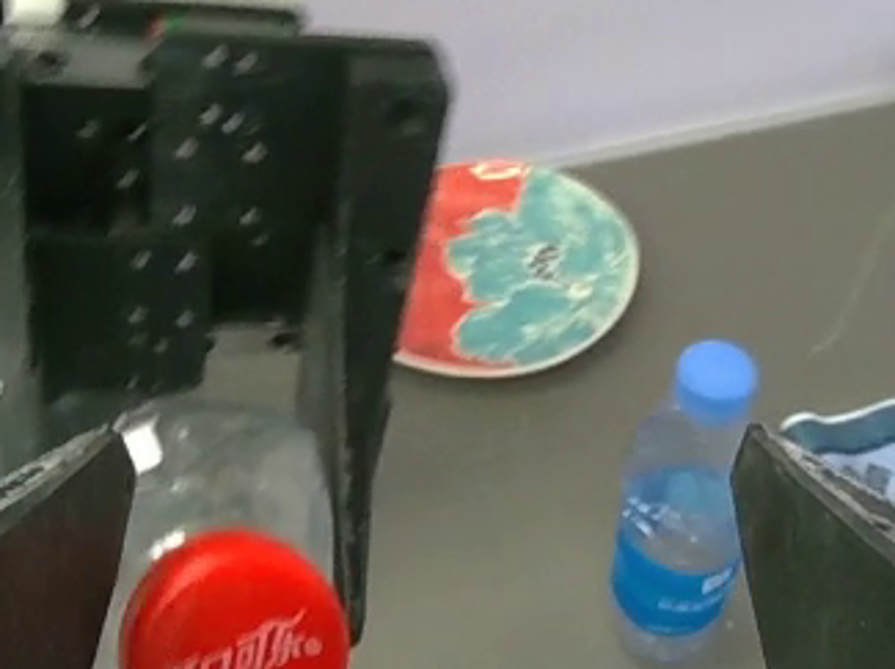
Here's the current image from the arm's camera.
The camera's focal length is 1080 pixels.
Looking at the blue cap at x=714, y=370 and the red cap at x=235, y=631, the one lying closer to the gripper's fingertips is the red cap.
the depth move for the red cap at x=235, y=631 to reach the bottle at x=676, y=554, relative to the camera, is farther
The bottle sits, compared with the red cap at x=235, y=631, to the right in the photo.
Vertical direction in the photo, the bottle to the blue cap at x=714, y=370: up.
